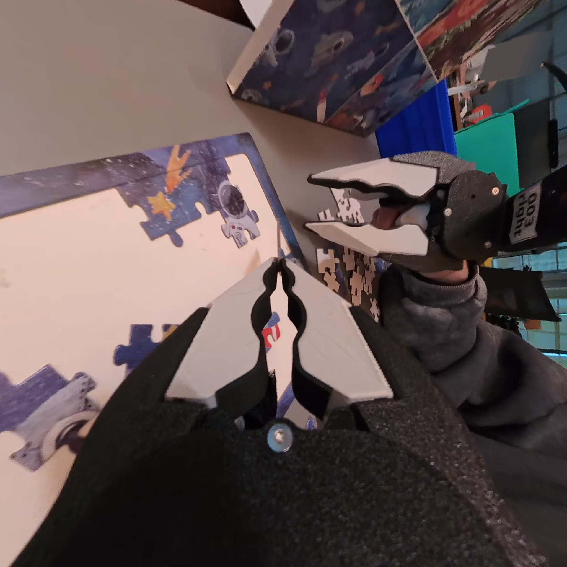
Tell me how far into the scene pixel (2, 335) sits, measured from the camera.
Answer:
It's roughly 92 millimetres from the lens.
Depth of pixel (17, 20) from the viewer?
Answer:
Estimated at 103 millimetres.
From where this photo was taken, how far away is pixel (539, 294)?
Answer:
It's roughly 1089 millimetres from the lens.
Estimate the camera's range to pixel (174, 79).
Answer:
It's roughly 155 millimetres from the lens.
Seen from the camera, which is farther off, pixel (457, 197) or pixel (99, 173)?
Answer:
Pixel (457, 197) is the more distant one.
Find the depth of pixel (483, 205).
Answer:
About 194 millimetres.
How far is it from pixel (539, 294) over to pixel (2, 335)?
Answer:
Just about 1622 millimetres.
